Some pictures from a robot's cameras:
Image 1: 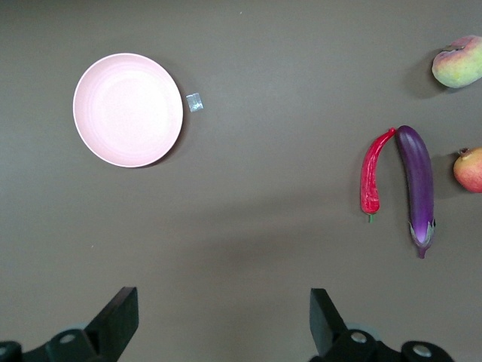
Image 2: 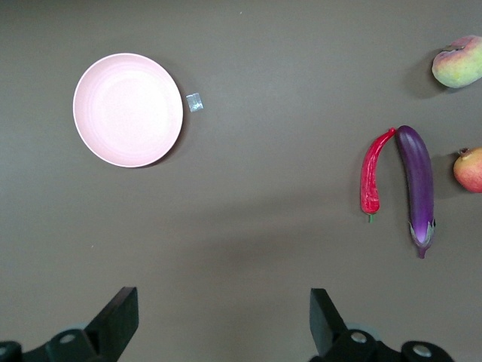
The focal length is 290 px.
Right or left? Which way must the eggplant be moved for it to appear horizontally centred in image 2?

Left.

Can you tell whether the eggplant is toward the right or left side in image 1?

Right.

